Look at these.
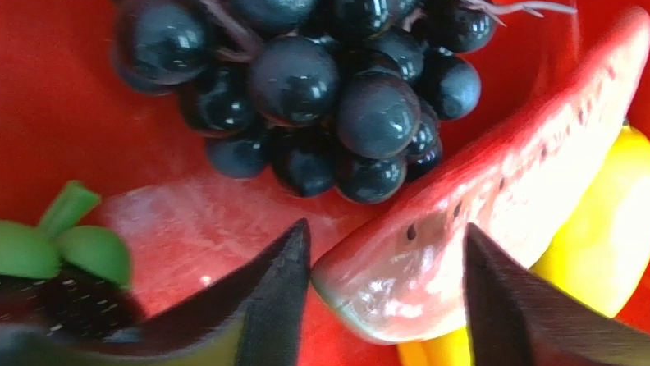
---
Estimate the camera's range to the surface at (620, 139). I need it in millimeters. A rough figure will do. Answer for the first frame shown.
~206 millimetres
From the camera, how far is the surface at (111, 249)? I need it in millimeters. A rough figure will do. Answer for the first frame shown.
~133 millimetres
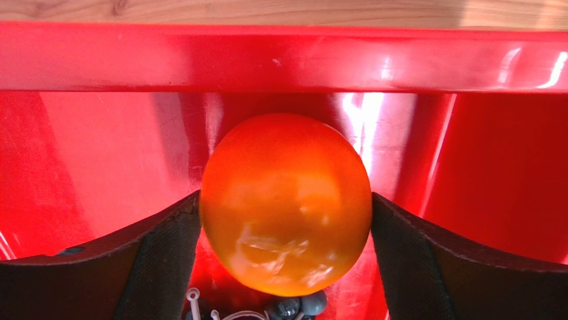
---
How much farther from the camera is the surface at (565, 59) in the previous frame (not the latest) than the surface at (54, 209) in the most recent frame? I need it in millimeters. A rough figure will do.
55 millimetres
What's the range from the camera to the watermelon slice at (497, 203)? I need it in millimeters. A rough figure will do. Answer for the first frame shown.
~154 millimetres
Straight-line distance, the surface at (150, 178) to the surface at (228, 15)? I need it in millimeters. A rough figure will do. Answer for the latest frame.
~94 millimetres
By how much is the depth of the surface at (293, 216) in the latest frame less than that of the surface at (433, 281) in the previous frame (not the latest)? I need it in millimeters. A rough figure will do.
32 millimetres
